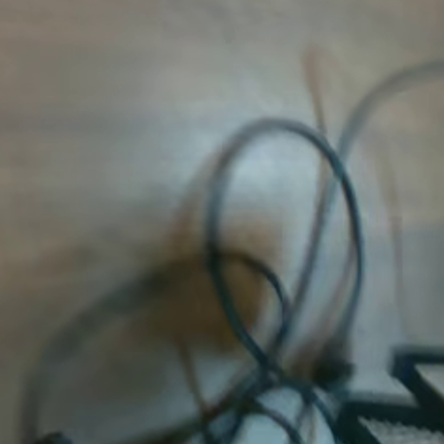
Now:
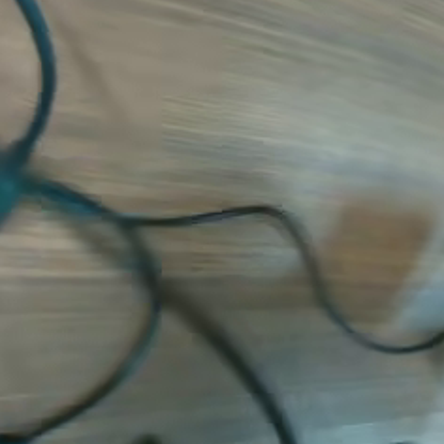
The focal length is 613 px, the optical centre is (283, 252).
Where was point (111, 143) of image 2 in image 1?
[14, 129]
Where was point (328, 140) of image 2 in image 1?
[258, 97]
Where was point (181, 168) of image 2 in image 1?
[101, 148]
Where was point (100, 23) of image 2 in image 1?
out of view
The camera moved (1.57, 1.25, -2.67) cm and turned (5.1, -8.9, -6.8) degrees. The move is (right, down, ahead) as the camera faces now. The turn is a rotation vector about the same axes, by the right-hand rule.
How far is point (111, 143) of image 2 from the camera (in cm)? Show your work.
Same point in image 1: (14, 129)
Lens distortion: small
Corrected for the turn = (14, 129) rotated by (-5.1, 8.9, 6.8) degrees = (136, 166)
Parallax in x = 136 - 111 = 25 px
Pixels from centre = 136 - 283 = -147 px
Depth = (focal length * move right - pixels from centre * move ahead) / parallax = (613 * 1.57 - (-147) * (-2.67)) / 25 = (962.41 - 392.49) / 25 = 569.92 / 25 = 22.8 cm
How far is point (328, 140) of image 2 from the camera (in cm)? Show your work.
Same point in image 1: (258, 97)
Lens distortion: small
Corrected for the turn = (258, 97) rotated by (-5.1, 8.9, 6.8) degrees = (368, 157)
Parallax in x = 368 - 328 = 40 px
Pixels from centre = 368 - 283 = 85 px
Depth = (focal length * move right - pixels from centre * move ahead) / parallax = (613 * 1.57 - 85 * (-2.67)) / 40 = (962.41 - (-226.95)) / 40 = 1189.36 / 40 = 29.7 cm
